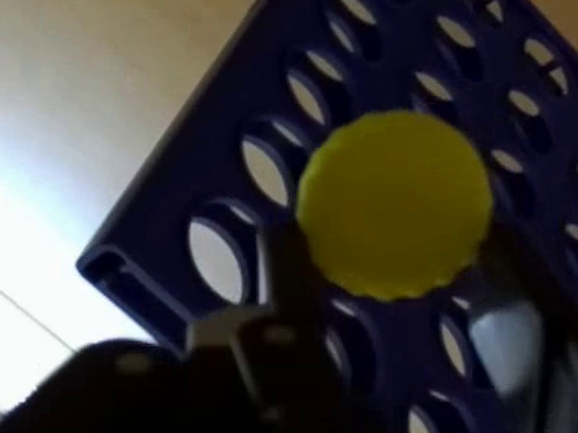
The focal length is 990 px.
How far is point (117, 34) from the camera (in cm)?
51.0
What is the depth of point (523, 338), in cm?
14.2
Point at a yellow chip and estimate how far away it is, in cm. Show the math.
Position in the image: (395, 200)
Edges: (306, 236), (484, 172)
Apparent size = √((484 - 306)² + (236 - 172)²) = 189 px
True size ≈ 3.0 cm
Depth = focal length · true size / apparent size = 990 · 3.0 / 189 = 15.7 cm
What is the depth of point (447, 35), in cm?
30.7
